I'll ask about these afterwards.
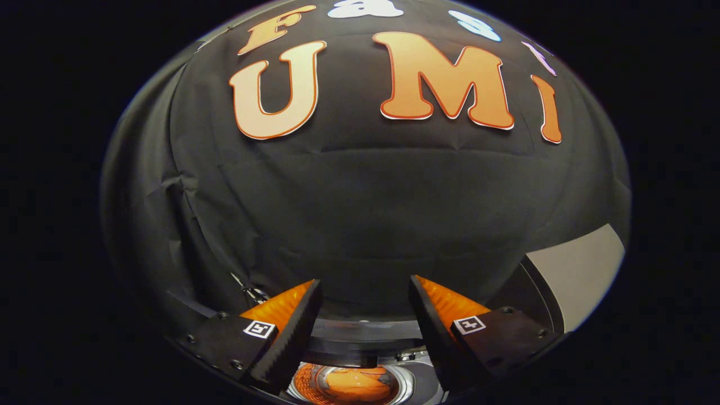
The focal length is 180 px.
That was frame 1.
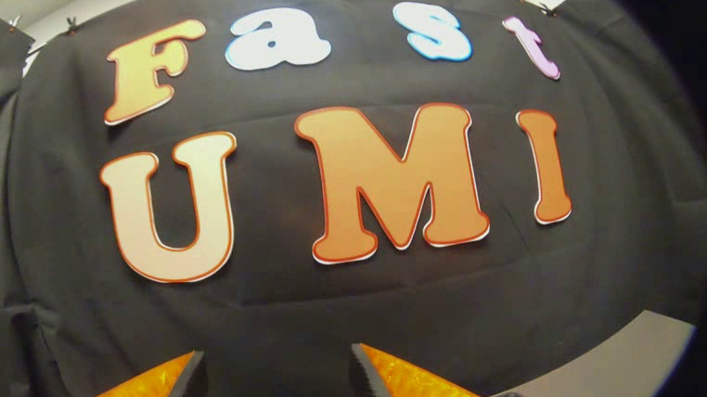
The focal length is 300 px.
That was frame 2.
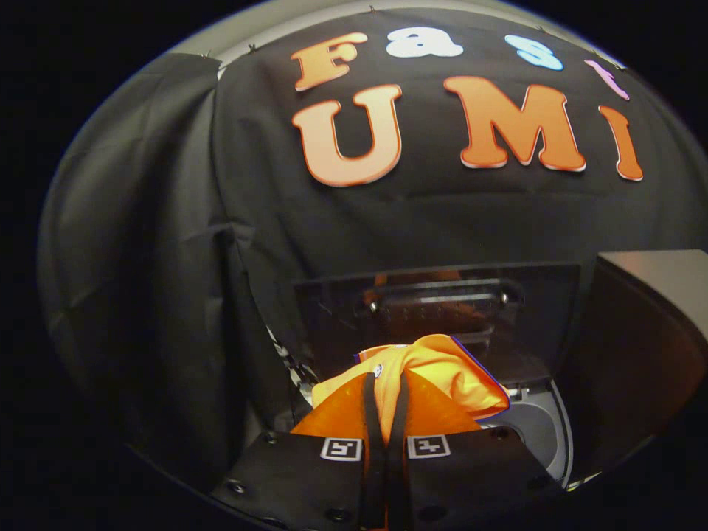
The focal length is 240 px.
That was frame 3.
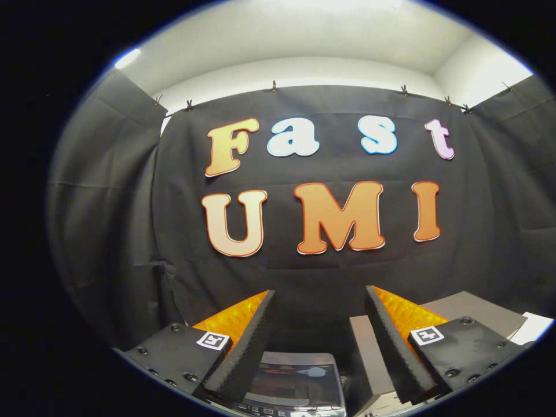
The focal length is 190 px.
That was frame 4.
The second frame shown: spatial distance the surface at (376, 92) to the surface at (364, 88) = 30 mm
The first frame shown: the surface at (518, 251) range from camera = 533 mm
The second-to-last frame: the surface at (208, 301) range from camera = 802 mm
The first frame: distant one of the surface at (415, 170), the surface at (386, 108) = The surface at (415, 170)
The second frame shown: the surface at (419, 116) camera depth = 689 mm
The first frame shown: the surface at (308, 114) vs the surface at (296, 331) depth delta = 319 mm
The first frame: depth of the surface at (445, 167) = 430 mm
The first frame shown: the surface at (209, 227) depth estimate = 560 mm
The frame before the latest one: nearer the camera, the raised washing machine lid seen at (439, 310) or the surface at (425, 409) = The surface at (425, 409)
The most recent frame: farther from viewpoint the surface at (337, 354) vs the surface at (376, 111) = The surface at (376, 111)
